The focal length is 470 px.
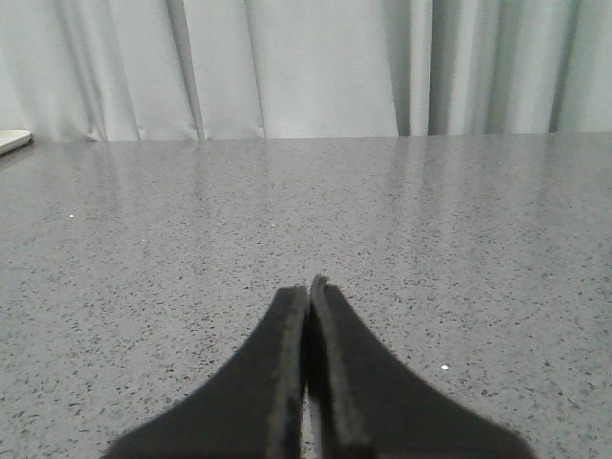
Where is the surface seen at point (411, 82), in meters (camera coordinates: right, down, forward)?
(0.149, -0.179, 0.670)

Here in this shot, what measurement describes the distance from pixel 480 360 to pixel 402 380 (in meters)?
0.184

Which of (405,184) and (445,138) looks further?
(445,138)

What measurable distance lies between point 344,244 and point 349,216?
2.20 inches

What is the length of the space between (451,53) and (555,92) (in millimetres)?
165

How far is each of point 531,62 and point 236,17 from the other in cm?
40.8

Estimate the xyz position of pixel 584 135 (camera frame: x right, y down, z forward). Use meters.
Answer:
(0.385, -0.101, 0.656)

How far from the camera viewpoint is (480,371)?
22.9 centimetres

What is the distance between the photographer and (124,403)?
0.216 meters

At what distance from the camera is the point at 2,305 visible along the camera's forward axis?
295 mm

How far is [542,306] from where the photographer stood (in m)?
0.279

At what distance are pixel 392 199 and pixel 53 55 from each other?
514 mm

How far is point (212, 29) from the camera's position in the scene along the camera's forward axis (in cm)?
62.1

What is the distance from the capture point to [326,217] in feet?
1.348

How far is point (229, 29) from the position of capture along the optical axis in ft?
2.048

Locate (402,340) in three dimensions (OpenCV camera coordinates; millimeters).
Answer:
(51, 71, 252)

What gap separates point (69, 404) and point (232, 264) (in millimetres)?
141

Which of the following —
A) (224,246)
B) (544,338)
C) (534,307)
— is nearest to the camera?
(544,338)

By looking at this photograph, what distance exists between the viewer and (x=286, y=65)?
2.178 ft

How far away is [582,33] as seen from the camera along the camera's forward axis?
0.667m

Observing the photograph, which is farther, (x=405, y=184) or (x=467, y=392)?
(x=405, y=184)

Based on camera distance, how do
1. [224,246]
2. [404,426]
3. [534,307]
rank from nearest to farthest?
[404,426]
[534,307]
[224,246]

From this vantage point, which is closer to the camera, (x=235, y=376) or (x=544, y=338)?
(x=235, y=376)
